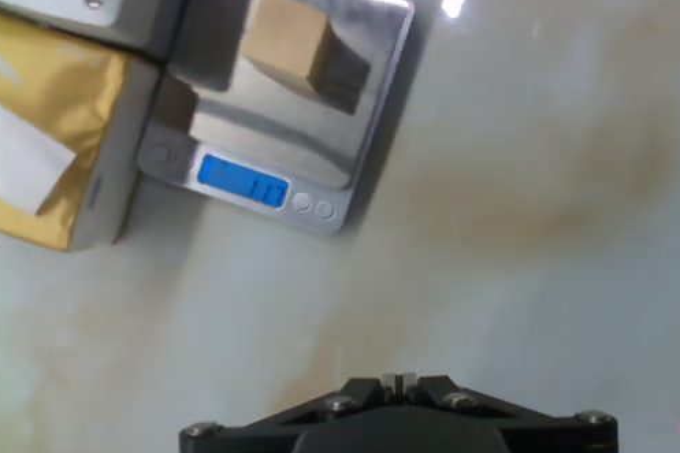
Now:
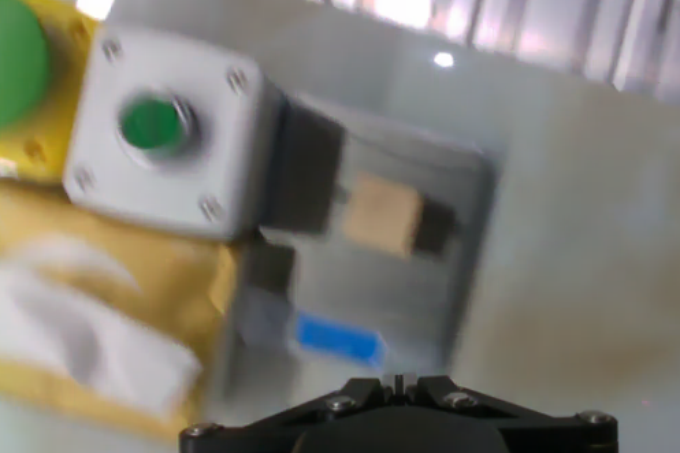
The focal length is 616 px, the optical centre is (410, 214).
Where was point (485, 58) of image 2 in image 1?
out of view
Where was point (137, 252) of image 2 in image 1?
[22, 48]
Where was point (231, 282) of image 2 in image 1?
[118, 90]
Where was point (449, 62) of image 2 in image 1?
out of view
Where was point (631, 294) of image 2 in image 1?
[554, 164]
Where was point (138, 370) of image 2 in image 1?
[12, 167]
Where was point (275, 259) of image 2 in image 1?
[182, 94]
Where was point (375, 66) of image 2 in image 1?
out of view
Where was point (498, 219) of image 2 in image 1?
[422, 76]
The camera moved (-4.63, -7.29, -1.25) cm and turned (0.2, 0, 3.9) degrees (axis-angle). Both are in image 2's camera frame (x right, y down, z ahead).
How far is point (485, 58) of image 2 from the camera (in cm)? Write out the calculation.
Match in image 1: out of view, so can't triangulate
Depth: about 33.1 cm
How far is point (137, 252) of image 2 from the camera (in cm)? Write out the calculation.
Match in image 1: (22, 48)
Lens distortion: small
Without the rotation = (22, 48) rotated by (-0.2, 0, -3.9) degrees = (12, 77)
Parallax in y = 77 - 252 = -175 px
Pixels from centre = 77 - 214 = -137 px
Depth = (focal length * move down - pixels from centre * move ahead) / parallax = (616 * (-7.29) - (-137) * (-1.25)) / (-175) = (-4490.64 - 171.25) / (-175) = -4661.89 / (-175) = 26.6 cm
